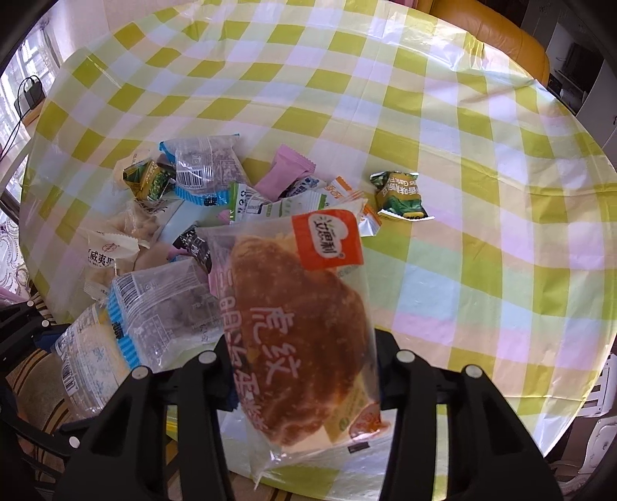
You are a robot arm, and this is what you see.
Question: Could you work out the distance between the point at (x=443, y=357) and the checked table at pixel (x=463, y=154)?
(1) 24 cm
(2) 11 cm
(3) 16 cm
(4) 7 cm
Answer: 1

Question: Distance of the checked tablecloth at pixel (x=444, y=135) relative to the brown bread packet at pixel (x=301, y=332)?
(1) 47 cm
(2) 31 cm
(3) 71 cm
(4) 109 cm
Answer: 2

Question: What's the z-distance of the point at (x=268, y=135) from the camera?
(1) 24 cm
(2) 11 cm
(3) 50 cm
Answer: 1

